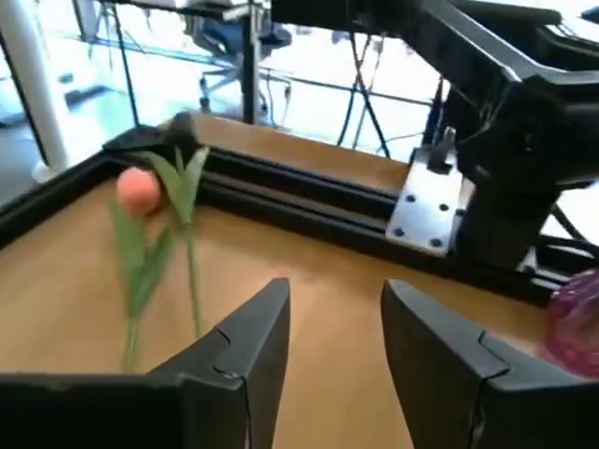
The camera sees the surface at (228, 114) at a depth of 102.2in.
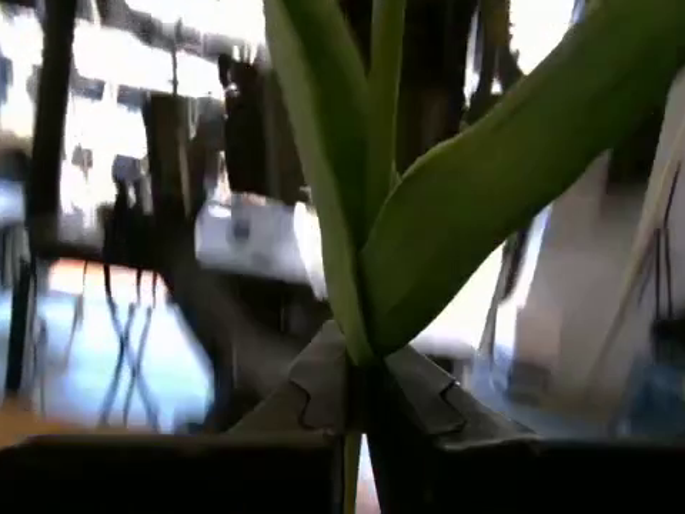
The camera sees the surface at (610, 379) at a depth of 117.6in.
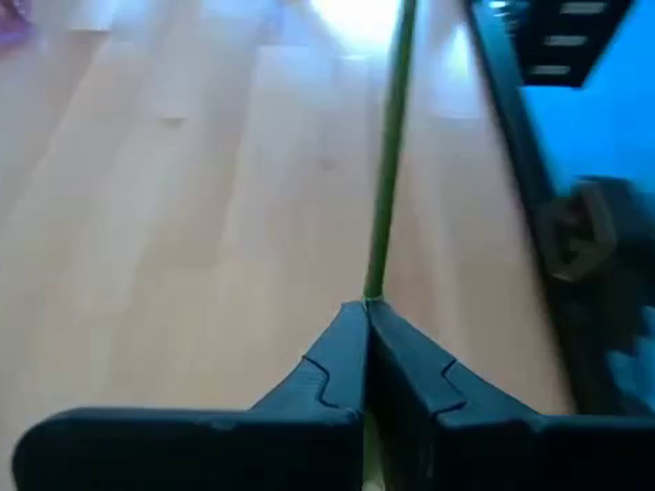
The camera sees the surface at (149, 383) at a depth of 8.9in.
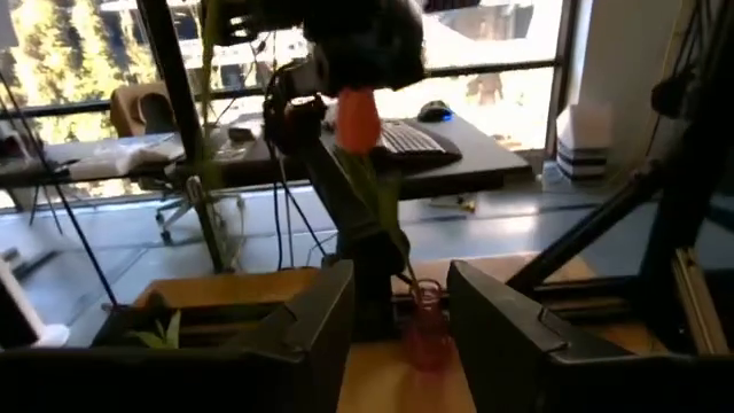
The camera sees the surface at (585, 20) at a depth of 100.3in.
